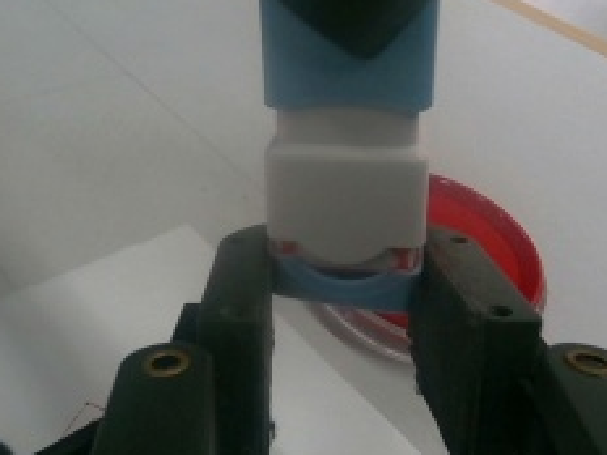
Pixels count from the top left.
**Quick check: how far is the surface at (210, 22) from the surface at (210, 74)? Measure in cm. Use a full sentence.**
The segment joining the surface at (210, 22) and the surface at (210, 74) has a length of 5.8 centimeters.

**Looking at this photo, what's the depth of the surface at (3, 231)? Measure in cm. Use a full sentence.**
The surface at (3, 231) is at a depth of 17.3 centimeters.

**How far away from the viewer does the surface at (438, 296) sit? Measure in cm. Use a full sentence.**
Looking through the camera, the surface at (438, 296) is about 8.5 centimeters away.

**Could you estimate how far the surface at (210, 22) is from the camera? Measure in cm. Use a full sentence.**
The camera sees the surface at (210, 22) at a depth of 30.8 centimeters.

